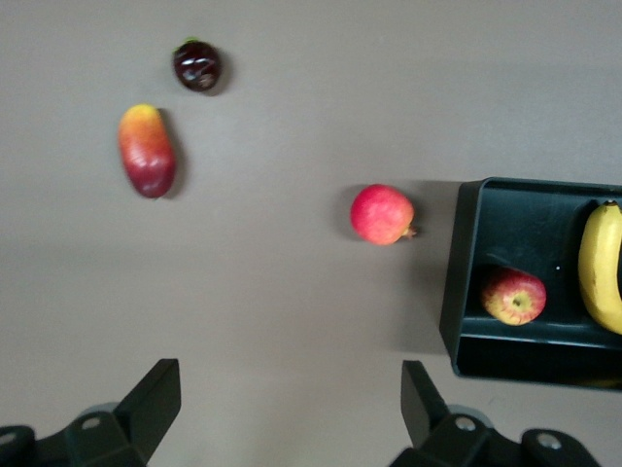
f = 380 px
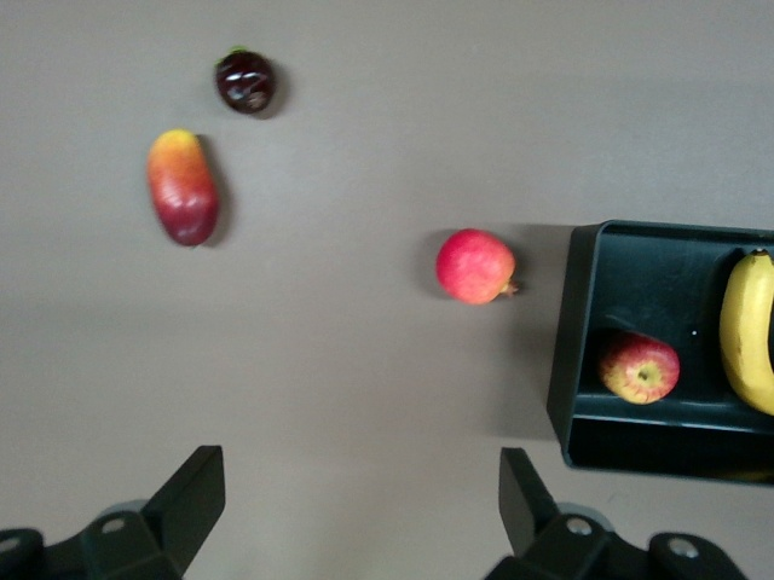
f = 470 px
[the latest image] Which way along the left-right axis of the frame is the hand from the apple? left
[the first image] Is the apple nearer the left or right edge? right
